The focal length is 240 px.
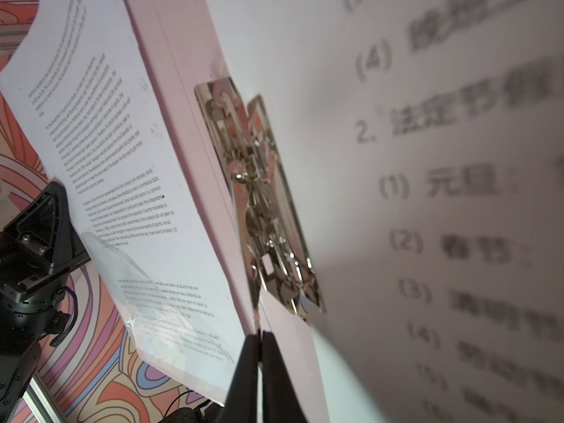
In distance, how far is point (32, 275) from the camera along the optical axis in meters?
0.222

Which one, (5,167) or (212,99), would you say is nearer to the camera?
(212,99)

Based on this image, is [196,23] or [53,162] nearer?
[196,23]

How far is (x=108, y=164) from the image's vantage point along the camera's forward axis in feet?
0.546

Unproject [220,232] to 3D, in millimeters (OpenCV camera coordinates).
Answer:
(-34, 11, 124)

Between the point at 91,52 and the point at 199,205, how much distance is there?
11.1 cm

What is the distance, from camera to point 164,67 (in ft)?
0.337

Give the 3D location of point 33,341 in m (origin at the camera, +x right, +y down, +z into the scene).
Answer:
(-0.317, 0.155, 0.270)

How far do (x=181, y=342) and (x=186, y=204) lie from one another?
0.469 feet

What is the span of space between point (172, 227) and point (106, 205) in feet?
0.299

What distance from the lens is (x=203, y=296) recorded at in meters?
0.161

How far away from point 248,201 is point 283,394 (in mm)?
63

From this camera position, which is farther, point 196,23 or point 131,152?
point 131,152

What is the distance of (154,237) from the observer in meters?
0.166

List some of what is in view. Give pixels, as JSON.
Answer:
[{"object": "silver clip", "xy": [262, 190]}]

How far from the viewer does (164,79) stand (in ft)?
0.349

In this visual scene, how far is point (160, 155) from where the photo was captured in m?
0.129

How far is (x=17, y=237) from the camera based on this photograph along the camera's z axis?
0.222 metres
